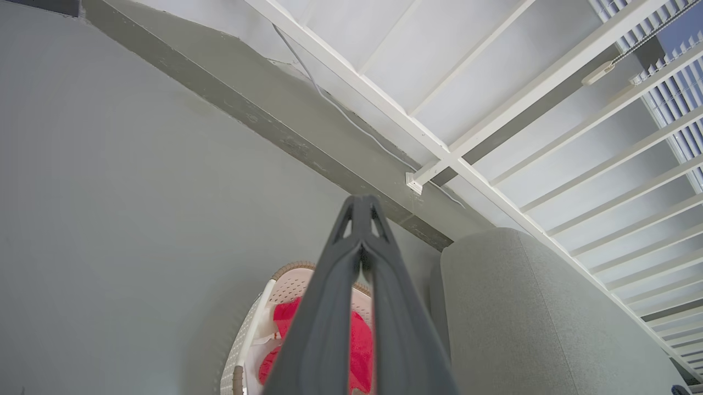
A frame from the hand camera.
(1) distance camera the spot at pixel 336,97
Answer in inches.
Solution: 40.0 inches
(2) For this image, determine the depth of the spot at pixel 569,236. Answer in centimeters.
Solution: 106.8 centimeters
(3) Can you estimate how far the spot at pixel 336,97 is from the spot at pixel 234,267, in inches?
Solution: 28.8 inches
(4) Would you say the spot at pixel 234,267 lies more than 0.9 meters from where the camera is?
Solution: No
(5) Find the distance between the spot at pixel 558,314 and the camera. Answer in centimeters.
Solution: 48.5 centimeters
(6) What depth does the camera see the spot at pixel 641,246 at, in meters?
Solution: 1.029 meters
